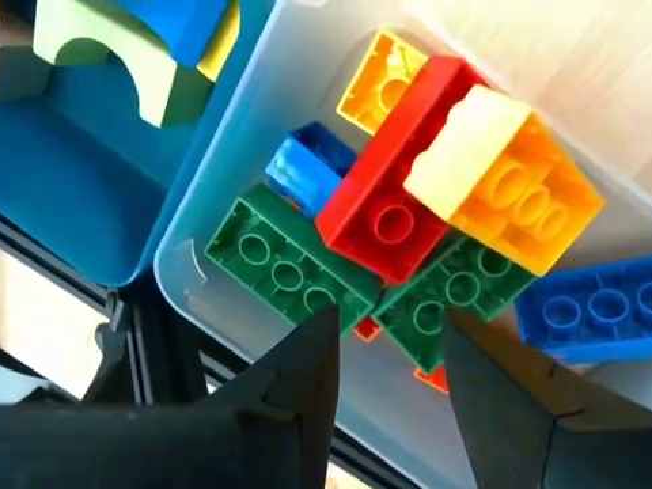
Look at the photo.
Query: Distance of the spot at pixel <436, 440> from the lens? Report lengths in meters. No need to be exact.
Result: Roughly 0.19 meters
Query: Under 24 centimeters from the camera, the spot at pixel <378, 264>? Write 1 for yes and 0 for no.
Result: 1
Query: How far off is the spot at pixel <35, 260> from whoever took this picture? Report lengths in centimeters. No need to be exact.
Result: Roughly 26 centimeters
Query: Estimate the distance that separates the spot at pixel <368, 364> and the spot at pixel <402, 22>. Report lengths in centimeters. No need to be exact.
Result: Roughly 15 centimeters
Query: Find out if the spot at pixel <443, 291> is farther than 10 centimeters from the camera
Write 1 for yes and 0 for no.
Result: 1
